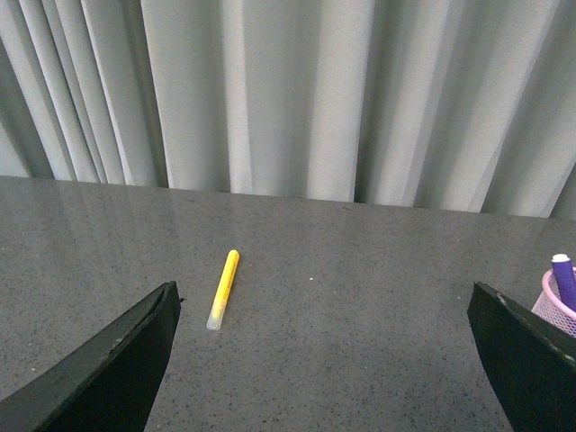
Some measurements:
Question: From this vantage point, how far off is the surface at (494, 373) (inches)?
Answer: Looks like 3.5 in.

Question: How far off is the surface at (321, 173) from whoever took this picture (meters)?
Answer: Estimated at 0.657 m.

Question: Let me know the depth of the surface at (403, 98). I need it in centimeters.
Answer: About 56.8 cm from the camera.

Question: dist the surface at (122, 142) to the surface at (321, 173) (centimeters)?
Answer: ~36.1 cm

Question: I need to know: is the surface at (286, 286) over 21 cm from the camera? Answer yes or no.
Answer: Yes

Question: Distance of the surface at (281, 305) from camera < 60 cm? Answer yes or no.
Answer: Yes

